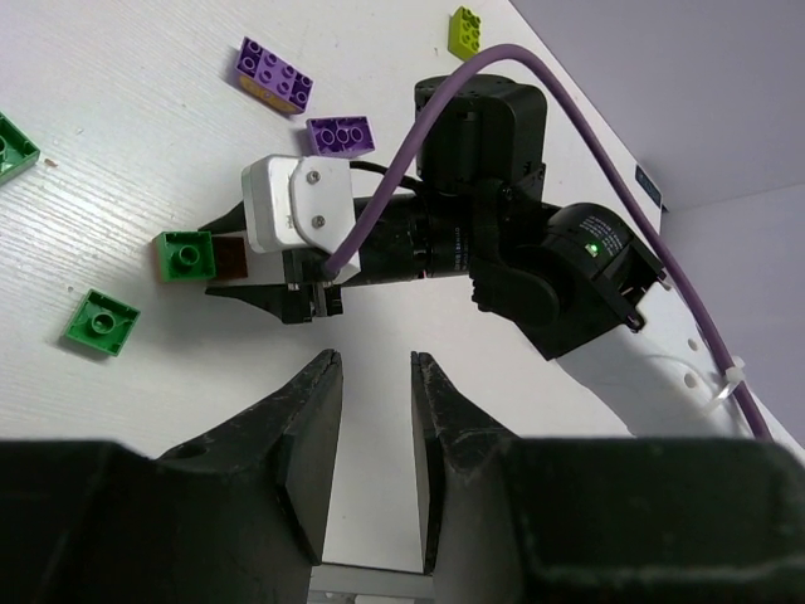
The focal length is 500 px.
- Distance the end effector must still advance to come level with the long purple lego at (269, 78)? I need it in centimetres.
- 30 cm
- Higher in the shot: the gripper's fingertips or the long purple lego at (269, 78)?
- the long purple lego at (269, 78)
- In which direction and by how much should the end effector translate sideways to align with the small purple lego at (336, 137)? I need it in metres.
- left 0.05 m
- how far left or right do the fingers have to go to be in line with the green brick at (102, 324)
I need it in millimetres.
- left 180 mm
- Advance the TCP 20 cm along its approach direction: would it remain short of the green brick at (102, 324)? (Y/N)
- N
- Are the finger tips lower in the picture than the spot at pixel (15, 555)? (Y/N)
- N
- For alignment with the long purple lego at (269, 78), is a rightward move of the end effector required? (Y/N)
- N
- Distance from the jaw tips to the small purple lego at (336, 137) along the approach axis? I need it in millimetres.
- 301 mm
